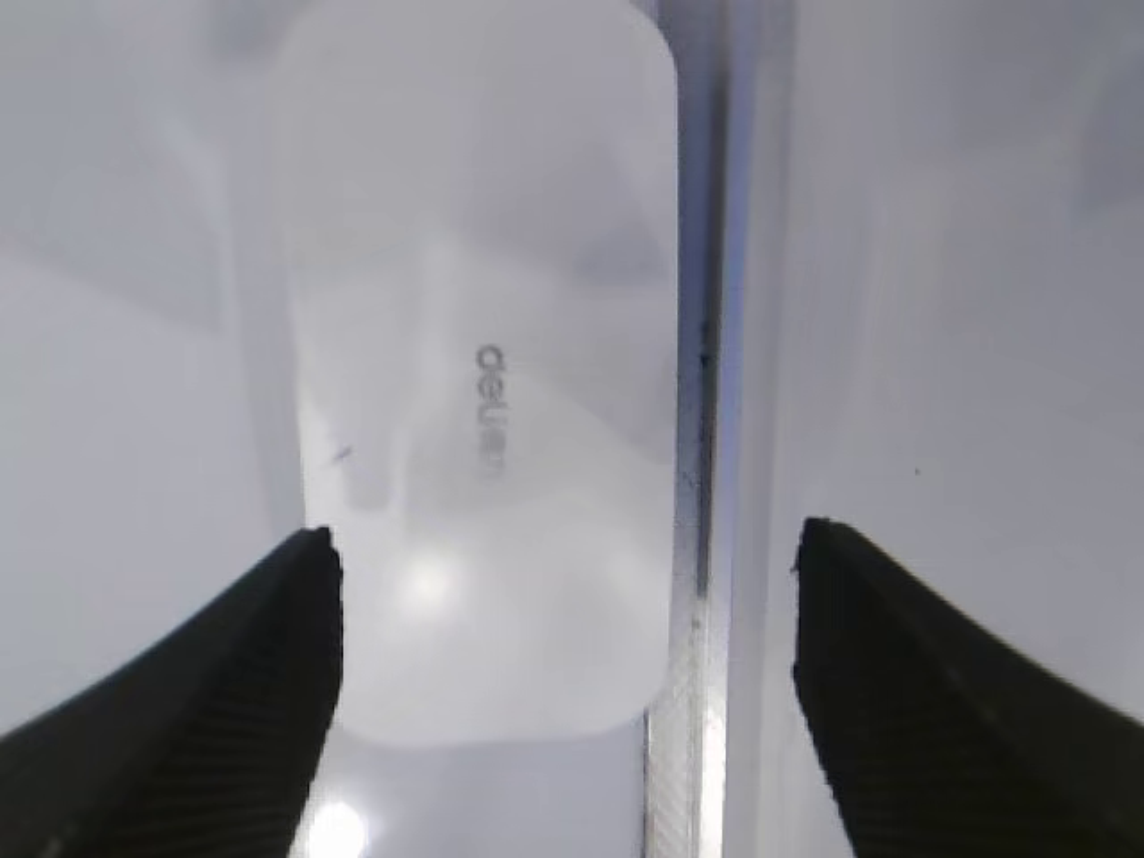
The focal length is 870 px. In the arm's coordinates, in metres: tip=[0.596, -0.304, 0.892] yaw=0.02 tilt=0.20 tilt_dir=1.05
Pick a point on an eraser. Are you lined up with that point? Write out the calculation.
Eraser: pixel (476, 392)
Where the gripper would land: (547, 502)
Offset right in the image ≈ -0.012 m
Offset up in the image ≈ 0.018 m
Image right, in the arm's axes = (cos(yaw), sin(yaw)) = (cos(0.02), sin(0.02)) = (1.000, 0.020)
Image up, in the arm's axes = (-sin(yaw), cos(yaw)) = (-0.020, 1.000)
Move = offset right * image right + offset up * image up = -0.012 * (1.000, 0.020) + 0.018 * (-0.020, 1.000) = (-0.012, 0.018) m
Target = tip + move = (0.596, -0.304) + (-0.012, 0.018) = (0.584, -0.286) m
Distance to move = sqrt((-0.012)^2 + 0.018^2) = 0.022 m
Lined up (within 0.02 m)? 0.022 >= 0.02, so no
